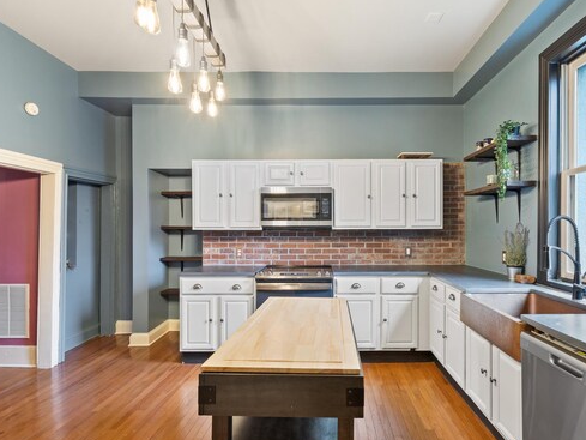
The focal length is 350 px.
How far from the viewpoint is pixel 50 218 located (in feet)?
12.2

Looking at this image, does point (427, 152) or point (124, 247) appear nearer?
point (427, 152)

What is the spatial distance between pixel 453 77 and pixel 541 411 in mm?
3393

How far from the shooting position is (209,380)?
119 cm

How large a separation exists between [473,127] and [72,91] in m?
4.35

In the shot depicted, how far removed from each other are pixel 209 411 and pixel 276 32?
9.74 ft

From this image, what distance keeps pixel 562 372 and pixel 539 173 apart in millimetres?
1730

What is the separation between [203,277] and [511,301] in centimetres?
275

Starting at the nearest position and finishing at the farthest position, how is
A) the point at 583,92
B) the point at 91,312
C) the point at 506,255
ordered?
the point at 583,92 → the point at 506,255 → the point at 91,312

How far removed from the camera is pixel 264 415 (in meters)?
1.15

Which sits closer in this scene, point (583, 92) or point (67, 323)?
point (583, 92)

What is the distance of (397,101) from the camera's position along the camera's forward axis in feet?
12.8

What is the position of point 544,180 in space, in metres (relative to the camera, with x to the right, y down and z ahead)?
(1.85, -0.29, 2.40)

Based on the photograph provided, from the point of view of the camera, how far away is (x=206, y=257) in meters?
4.26

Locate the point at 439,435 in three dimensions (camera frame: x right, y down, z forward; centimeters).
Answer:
(96, 141, 214)

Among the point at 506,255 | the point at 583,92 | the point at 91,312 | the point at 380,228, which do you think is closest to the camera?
the point at 583,92

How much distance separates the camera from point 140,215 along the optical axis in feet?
13.8

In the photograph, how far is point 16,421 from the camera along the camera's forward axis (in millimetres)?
2613

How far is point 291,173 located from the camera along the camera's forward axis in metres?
3.81

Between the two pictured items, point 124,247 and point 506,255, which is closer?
point 506,255

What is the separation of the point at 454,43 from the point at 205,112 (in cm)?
279

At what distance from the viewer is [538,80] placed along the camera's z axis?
2.50 metres

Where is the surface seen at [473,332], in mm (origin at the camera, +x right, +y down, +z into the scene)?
(1275, 793, 2303)
